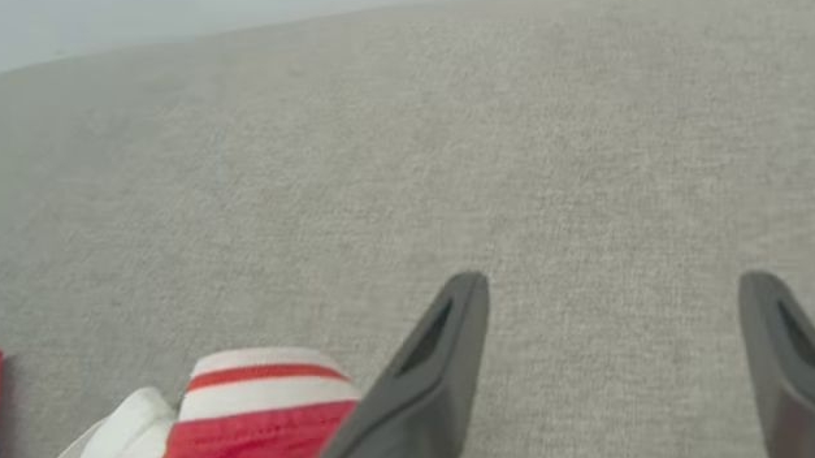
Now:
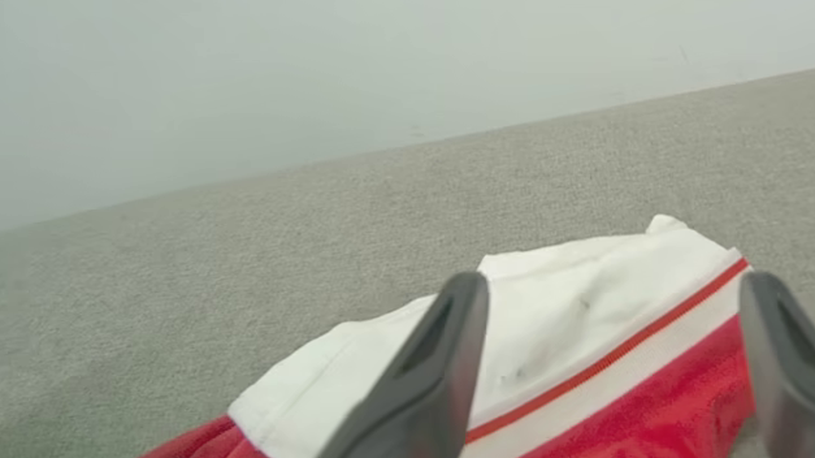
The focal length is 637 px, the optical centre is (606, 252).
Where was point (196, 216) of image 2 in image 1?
[362, 45]
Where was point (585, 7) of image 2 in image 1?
out of view
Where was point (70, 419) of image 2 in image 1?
[242, 247]
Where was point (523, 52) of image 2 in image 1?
out of view
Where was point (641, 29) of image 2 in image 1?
out of view
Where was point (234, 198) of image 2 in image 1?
[399, 28]
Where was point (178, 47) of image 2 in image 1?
out of view
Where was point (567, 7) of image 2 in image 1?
out of view
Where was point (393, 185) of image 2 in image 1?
[566, 31]
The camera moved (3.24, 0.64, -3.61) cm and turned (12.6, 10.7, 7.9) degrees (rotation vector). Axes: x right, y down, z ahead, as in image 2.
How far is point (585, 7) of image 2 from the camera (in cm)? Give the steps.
In image 1: out of view, so can't triangulate
Estimated depth ≈ 58.3 cm
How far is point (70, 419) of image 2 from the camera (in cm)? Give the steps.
In image 1: (242, 247)
Lens distortion: too large to triangulate
Estimated depth ≈ 27.1 cm
